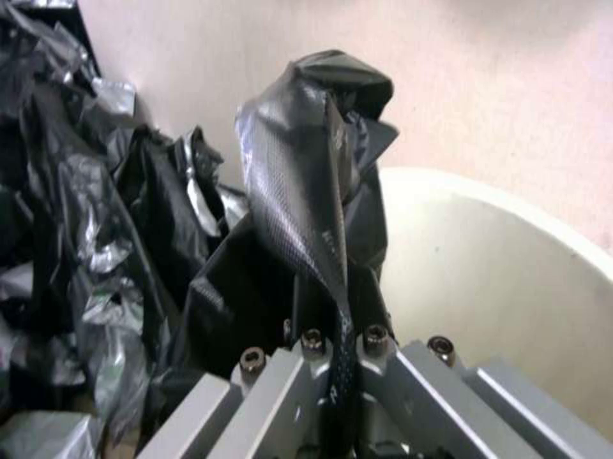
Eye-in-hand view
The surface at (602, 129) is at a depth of 31 cm.
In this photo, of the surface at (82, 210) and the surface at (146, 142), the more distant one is the surface at (146, 142).
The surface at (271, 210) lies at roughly 11 cm from the camera.
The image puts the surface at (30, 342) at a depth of 34 cm.
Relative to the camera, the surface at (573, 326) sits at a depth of 18 cm.
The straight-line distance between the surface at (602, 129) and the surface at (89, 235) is 54 cm.
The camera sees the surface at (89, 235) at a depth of 33 cm.
